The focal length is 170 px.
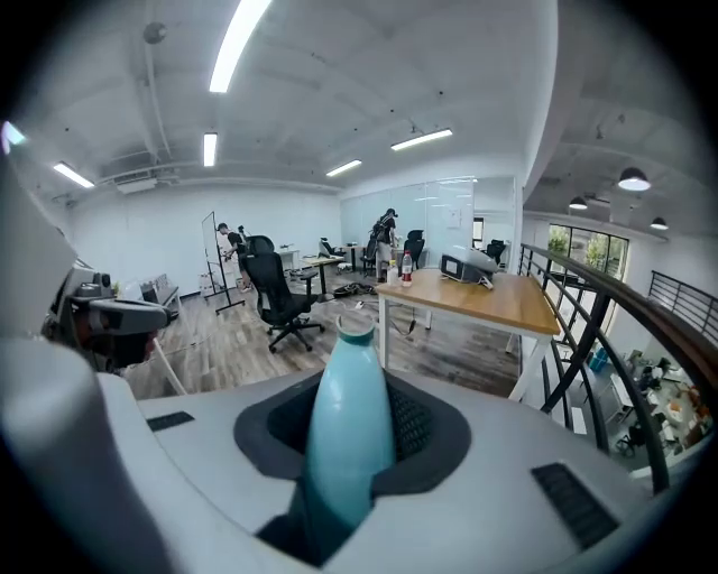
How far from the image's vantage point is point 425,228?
13.376 feet

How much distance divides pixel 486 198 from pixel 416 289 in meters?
4.120

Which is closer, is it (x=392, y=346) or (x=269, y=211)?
(x=392, y=346)

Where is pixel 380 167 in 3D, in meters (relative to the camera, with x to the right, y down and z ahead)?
(0.715, -3.534, 4.450)

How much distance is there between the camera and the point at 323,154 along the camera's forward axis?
450.8 cm

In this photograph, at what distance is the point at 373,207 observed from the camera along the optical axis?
16.587 feet

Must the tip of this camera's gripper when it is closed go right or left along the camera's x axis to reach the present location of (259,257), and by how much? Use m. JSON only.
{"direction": "left", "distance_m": 0.819}

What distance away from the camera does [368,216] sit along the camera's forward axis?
5252 mm

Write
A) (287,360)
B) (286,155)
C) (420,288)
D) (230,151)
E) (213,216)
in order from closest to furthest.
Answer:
(420,288)
(287,360)
(213,216)
(230,151)
(286,155)

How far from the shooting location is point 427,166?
356.2 centimetres

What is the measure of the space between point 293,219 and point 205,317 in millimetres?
3898

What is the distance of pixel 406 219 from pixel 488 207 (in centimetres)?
212.5

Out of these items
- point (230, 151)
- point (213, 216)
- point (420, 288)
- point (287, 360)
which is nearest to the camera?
point (420, 288)

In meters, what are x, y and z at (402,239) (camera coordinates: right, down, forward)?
(1.234, -1.265, 4.457)

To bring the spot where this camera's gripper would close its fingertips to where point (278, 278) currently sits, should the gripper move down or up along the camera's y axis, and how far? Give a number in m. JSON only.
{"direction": "up", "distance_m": 0.113}

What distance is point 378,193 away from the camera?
4787 millimetres

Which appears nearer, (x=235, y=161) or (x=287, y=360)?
(x=287, y=360)

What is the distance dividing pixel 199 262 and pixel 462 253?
5514mm

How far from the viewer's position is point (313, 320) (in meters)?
2.325

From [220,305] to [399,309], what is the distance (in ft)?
11.446

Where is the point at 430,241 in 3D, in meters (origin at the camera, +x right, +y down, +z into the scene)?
(1.880, -1.131, 4.081)

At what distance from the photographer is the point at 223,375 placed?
126.3 cm

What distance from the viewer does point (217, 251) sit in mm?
2463

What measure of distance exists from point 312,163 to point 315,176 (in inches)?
18.79

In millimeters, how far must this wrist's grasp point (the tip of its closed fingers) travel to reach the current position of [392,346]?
1717

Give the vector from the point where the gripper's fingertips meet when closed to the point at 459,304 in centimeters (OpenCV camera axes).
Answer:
(53.2, 4.4, 68.3)

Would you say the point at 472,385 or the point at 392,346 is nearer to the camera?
the point at 472,385
